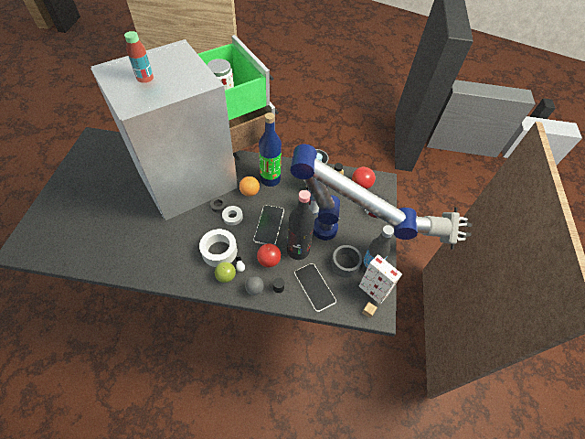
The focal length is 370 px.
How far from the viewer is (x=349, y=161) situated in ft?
8.09

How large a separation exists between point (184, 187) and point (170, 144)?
0.634 ft

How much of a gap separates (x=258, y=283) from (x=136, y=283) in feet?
1.25

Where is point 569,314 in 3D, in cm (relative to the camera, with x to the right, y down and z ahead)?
(66.3, 22.6, 88.0)

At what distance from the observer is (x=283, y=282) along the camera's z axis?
1.12m

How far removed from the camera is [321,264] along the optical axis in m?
1.20

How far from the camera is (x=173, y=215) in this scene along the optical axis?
1270mm

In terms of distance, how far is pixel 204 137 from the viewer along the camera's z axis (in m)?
1.09

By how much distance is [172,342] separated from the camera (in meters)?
1.76

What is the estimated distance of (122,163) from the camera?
1403 mm

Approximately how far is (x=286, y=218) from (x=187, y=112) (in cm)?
49.1

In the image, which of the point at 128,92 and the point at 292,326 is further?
the point at 292,326

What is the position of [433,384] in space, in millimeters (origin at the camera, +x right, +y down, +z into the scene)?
(624, 729, 1627)

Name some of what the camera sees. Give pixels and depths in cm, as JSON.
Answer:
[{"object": "bottle", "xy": [138, 58], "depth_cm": 92.8}]

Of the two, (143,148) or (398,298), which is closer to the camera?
(143,148)

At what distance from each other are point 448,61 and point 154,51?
1388mm

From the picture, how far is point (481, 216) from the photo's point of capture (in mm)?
1427

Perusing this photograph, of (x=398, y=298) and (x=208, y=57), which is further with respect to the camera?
(x=398, y=298)
